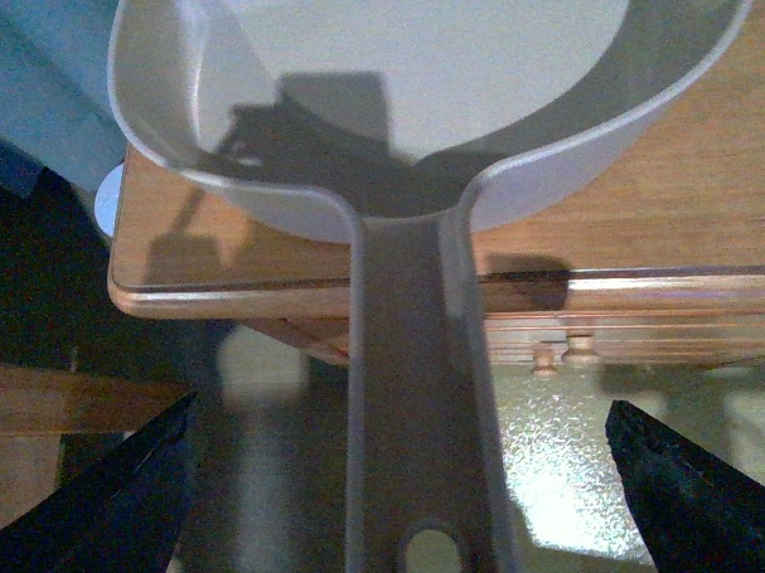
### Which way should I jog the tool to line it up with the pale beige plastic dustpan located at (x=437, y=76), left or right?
right

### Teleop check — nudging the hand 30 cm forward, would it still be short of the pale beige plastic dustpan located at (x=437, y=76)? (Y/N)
N

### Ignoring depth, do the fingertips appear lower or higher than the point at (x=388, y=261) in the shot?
lower

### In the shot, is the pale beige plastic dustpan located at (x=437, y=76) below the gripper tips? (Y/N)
N

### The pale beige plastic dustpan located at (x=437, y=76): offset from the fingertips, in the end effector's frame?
right by 2.3 cm, up by 4.9 cm and forward by 14.9 cm

